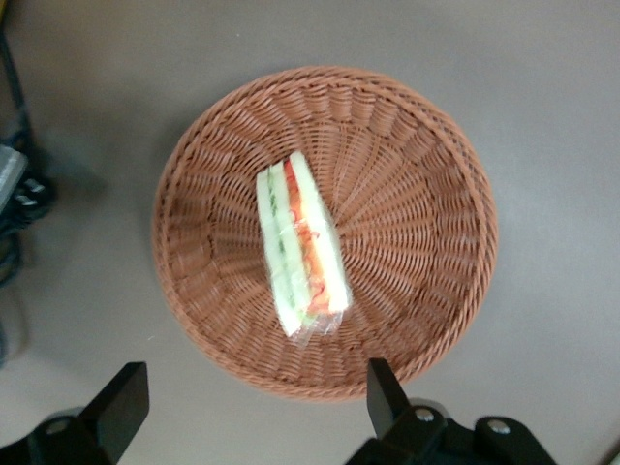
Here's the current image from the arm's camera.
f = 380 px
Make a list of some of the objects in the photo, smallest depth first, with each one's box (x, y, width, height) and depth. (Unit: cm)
- wrapped sandwich: [257, 152, 95, 190], 25.9 cm
- brown wicker basket: [153, 67, 345, 333], 34.6 cm

